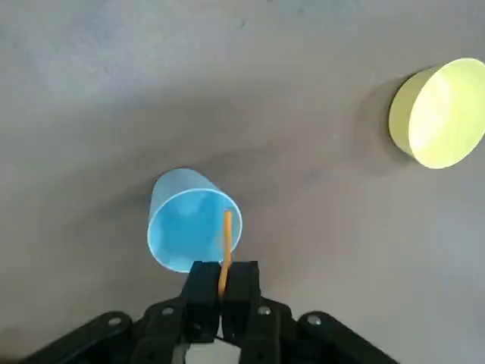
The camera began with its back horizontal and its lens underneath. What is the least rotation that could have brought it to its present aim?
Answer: 26 deg
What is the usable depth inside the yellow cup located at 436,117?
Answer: 0.041 m
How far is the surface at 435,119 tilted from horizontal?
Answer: 10 deg
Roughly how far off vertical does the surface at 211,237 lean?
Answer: 7 deg
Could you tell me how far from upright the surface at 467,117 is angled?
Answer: 20 deg
